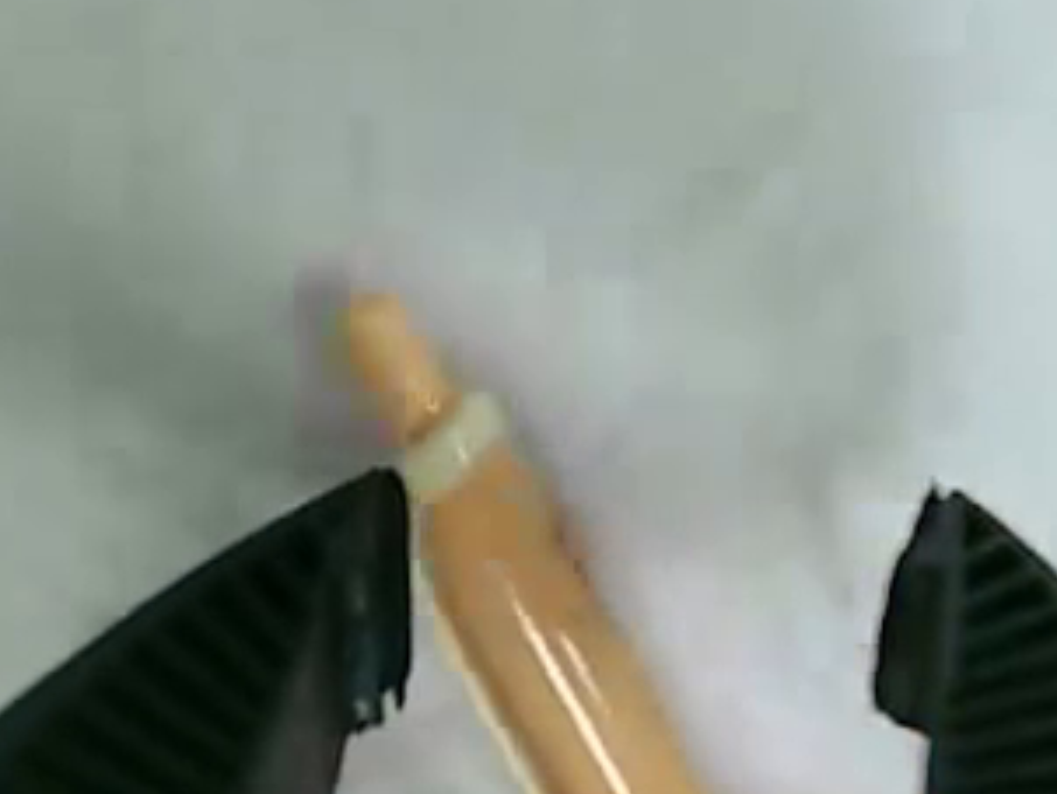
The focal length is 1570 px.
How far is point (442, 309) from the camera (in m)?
0.145
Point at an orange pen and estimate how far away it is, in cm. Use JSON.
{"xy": [554, 662], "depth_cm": 15.1}
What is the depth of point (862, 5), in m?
0.143
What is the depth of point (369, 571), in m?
0.123
